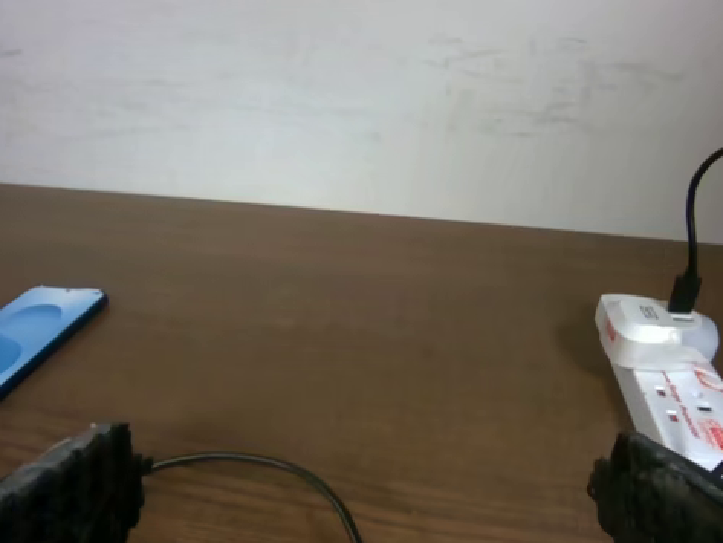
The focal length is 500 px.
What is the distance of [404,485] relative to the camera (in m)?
0.29

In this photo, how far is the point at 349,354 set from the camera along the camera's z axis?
38.9 centimetres

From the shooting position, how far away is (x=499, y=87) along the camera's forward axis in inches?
21.31

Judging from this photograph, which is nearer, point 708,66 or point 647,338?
point 647,338

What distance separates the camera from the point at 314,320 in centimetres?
42.8

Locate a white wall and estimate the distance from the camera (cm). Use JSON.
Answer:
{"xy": [347, 89], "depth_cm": 56.9}

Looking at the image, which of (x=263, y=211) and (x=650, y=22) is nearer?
(x=650, y=22)

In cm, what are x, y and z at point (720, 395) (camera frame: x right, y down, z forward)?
(23.6, 8.1, 31.6)

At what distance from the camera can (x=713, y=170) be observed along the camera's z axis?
1.786ft

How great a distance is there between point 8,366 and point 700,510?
0.42 meters

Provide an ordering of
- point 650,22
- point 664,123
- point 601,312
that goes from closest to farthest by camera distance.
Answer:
point 601,312 → point 650,22 → point 664,123

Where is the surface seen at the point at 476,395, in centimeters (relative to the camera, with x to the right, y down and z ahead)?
(8.2, 8.8, 35.2)

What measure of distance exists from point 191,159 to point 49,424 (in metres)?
0.40

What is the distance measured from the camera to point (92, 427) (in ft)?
1.05

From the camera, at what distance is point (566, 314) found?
0.45 m

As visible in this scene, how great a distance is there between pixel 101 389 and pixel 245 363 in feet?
0.33

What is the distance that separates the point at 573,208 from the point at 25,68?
2.284 feet

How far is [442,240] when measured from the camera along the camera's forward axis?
1.880 feet
